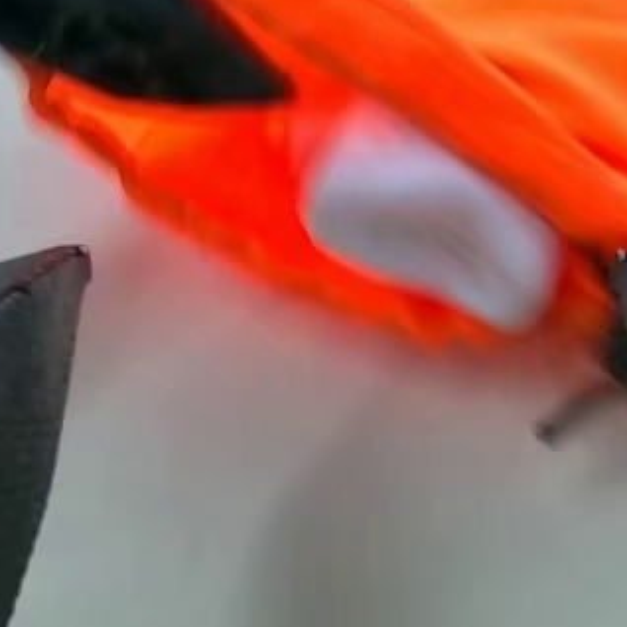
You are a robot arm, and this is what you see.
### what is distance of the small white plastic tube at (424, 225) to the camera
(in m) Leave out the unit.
0.120

